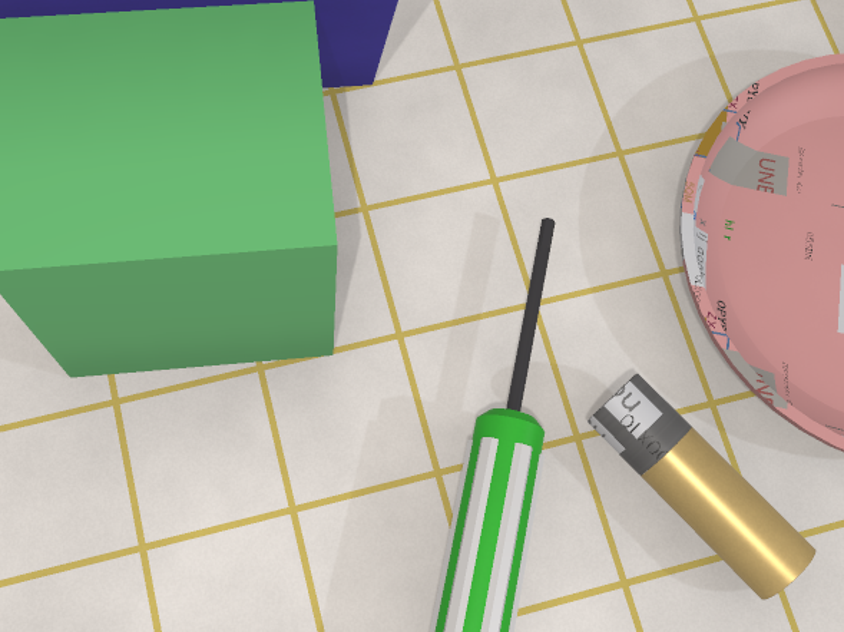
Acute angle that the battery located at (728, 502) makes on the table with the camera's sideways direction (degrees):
47
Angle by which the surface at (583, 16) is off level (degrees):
0
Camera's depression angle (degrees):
71
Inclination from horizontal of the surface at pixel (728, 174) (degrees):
26
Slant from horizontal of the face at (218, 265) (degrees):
90
